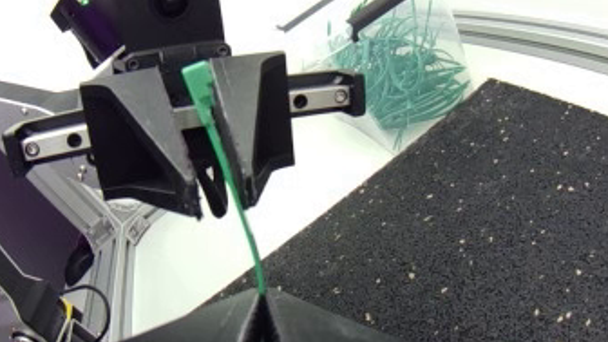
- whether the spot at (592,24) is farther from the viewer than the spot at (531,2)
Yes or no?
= No.
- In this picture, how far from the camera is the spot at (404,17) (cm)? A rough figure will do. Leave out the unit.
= 43
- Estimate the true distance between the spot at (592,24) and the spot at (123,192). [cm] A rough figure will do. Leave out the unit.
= 52
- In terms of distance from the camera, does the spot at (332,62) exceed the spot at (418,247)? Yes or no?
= Yes.
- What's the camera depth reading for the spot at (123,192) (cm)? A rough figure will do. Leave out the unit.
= 17
